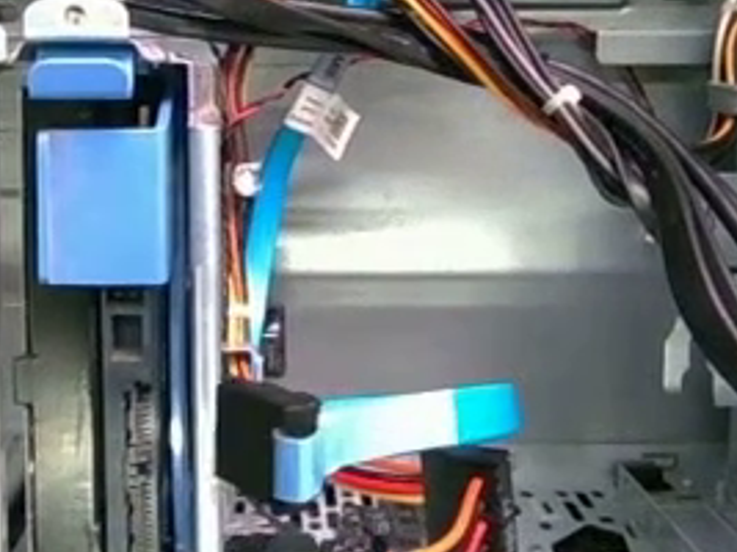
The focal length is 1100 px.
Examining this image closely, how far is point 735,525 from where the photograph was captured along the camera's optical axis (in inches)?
13.05

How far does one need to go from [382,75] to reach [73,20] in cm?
17.3

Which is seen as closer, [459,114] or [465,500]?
[465,500]

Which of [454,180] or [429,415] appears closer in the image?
[429,415]

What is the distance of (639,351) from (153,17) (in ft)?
0.63

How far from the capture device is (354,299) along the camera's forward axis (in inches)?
13.64

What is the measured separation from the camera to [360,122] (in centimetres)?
33.7

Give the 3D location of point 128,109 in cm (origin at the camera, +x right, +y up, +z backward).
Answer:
(-4.1, 2.9, -18.3)

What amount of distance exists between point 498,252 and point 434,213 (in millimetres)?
23

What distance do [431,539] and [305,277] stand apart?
6.24 inches

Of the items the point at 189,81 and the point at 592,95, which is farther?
the point at 592,95

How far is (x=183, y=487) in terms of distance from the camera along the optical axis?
0.651 feet

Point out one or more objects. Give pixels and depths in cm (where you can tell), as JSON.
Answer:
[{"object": "black power plug", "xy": [431, 523], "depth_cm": 19.6}, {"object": "blue data cable", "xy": [390, 431]}]

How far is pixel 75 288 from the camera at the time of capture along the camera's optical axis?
18.4cm

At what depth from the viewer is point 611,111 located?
0.27m

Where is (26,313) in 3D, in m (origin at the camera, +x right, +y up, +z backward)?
(-0.059, -0.007, -0.185)

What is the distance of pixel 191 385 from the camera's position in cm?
19.6

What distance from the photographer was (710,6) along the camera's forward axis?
32.9cm
